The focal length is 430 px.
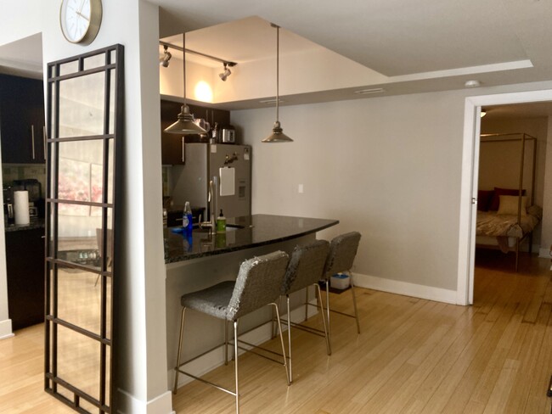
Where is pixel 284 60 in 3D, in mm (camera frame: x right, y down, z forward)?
(92, -1679, 4914)

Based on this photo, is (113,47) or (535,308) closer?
(113,47)

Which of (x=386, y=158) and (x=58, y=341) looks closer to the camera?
(x=58, y=341)

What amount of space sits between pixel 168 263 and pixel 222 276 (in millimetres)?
792

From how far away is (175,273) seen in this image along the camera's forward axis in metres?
2.78

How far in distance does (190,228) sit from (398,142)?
2.74 m

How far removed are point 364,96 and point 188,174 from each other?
2.41 meters

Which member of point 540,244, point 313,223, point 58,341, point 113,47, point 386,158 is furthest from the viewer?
point 540,244

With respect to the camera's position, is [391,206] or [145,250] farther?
[391,206]

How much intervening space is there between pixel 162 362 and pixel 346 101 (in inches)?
150

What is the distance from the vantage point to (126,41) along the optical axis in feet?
7.43

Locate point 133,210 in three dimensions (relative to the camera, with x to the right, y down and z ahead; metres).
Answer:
(-0.77, 0.02, 2.31)

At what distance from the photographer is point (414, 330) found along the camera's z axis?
12.6 ft

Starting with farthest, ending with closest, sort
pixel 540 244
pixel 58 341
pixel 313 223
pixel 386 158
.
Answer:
pixel 540 244, pixel 386 158, pixel 313 223, pixel 58 341

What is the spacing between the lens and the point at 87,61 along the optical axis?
2.45 meters

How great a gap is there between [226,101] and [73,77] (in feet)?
9.98

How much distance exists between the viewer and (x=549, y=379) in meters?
2.94

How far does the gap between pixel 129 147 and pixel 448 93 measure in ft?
11.5

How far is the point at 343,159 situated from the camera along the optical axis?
527 cm

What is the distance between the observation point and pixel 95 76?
2398 mm

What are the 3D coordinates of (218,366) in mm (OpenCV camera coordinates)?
(-418, 1161, 3127)

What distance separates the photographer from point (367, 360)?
323 centimetres

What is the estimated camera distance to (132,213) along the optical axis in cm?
232
